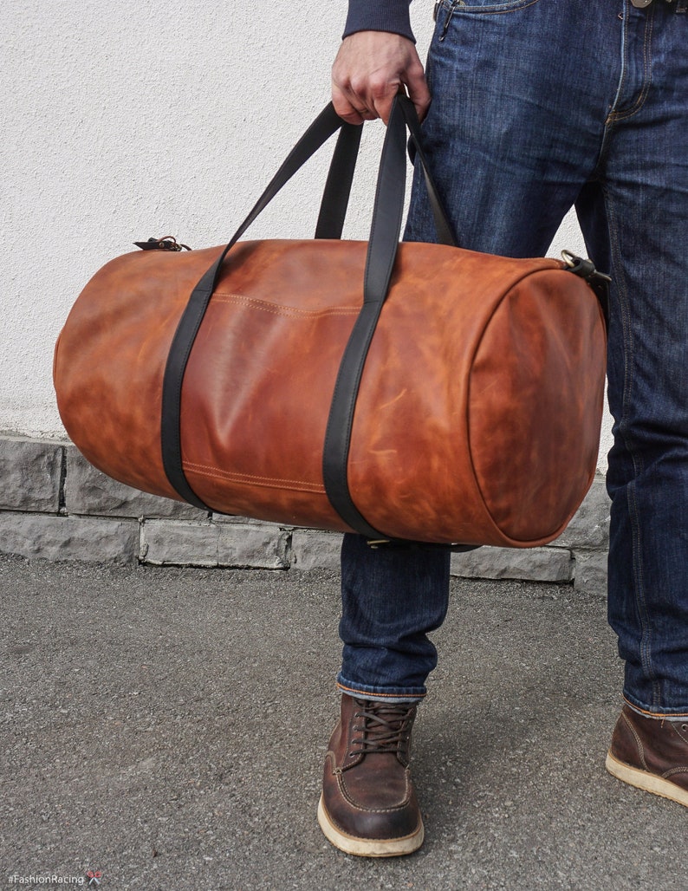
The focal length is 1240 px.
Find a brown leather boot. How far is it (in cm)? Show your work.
Position in the image: (370, 781)
Edges: (370, 700), (372, 855)
Size in the image = √((372 − 370)² + (855 − 700)²) = 155 px
True size ≈ 16.9 cm
Distance from the camera = focal length × true size ÷ size in the image = 1240 × 16.9 ÷ 155 = 135.2 cm
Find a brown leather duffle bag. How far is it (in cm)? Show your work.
Position in the image: (344, 373)
Edges: (59, 351), (602, 391)
Size in the image = √((602 − 59)² + (391 − 351)²) = 544 px
True size ≈ 55.0 cm
Distance from the camera = focal length × true size ÷ size in the image = 1240 × 55.0 ÷ 544 = 125.4 cm
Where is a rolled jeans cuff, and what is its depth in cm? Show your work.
Position in the image: (380, 692)
Edges: (337, 687), (425, 697)
Size in the image = √((425 − 337)² + (697 − 687)²) = 89 px
True size ≈ 9.9 cm
Distance from the camera = focal length × true size ÷ size in the image = 1240 × 9.9 ÷ 89 = 137.9 cm
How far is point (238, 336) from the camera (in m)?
1.277
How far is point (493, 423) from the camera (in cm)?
116.3
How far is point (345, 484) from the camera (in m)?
1.212
